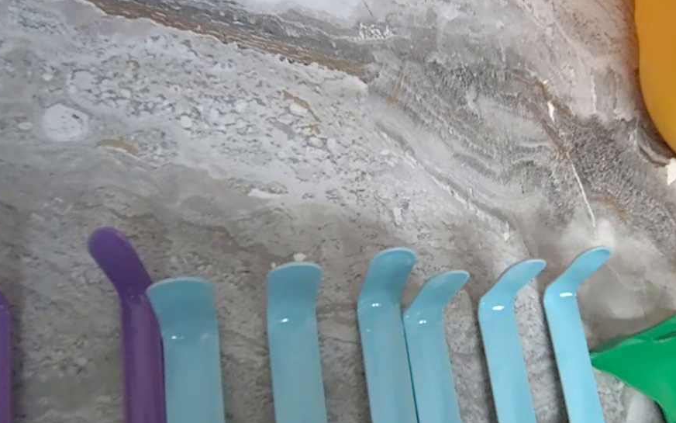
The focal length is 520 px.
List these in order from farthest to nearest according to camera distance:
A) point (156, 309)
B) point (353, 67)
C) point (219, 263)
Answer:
point (353, 67) > point (219, 263) > point (156, 309)

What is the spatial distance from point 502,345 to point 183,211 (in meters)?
0.102

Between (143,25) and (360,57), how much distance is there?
0.208 ft

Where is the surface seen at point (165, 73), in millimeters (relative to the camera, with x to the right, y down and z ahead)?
(-47, -37, 173)

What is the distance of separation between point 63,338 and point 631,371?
17.1cm

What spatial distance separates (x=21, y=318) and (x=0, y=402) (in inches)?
0.76

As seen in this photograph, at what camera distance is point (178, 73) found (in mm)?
174

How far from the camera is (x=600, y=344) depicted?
0.555ft

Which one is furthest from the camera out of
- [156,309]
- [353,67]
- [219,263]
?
[353,67]

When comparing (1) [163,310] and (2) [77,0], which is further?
(2) [77,0]

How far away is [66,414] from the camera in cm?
14.7

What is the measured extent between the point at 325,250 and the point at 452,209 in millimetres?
44

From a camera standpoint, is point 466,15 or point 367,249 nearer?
point 367,249

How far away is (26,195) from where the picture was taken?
0.160m

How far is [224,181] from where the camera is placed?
16.7 cm

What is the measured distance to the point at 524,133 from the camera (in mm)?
187

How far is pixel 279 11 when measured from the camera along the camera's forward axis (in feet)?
0.605

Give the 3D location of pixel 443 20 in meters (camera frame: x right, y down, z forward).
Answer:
(0.040, -0.066, 0.194)

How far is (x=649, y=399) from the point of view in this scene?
16.6 cm

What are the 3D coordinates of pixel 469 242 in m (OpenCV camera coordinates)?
(0.045, 0.010, 0.172)

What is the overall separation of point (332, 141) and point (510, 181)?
0.063 m

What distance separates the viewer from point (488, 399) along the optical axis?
0.159m

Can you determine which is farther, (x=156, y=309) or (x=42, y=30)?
(x=42, y=30)
